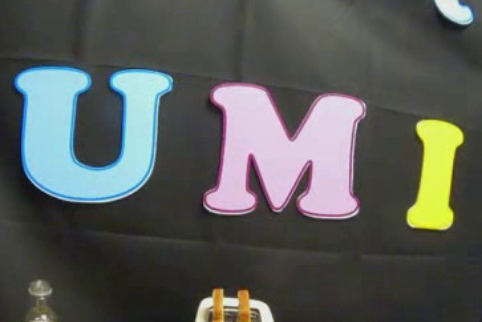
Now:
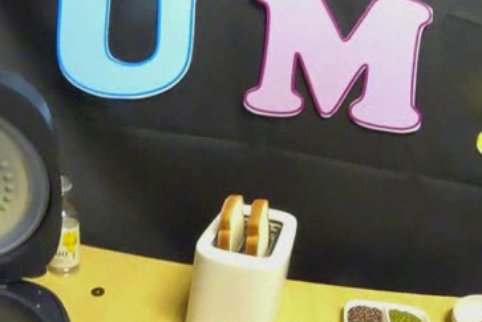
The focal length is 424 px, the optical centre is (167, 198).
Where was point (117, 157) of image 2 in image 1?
[83, 260]
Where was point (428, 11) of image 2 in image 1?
[361, 106]
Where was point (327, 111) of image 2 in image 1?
[278, 206]
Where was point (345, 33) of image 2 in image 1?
[292, 133]
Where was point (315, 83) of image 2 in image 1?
[266, 181]
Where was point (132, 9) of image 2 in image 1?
[97, 113]
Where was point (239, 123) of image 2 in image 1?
[199, 222]
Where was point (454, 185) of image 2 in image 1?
[389, 258]
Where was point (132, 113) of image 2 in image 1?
[97, 217]
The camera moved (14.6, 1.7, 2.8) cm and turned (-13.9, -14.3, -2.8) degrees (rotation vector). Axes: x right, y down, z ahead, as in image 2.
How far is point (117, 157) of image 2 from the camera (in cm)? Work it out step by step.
In image 1: (83, 260)
Lens distortion: too large to triangulate
Depth ≈ 86.2 cm
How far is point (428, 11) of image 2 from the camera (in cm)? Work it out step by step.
In image 1: (361, 106)
Lens distortion: too large to triangulate
Depth ≈ 63.8 cm
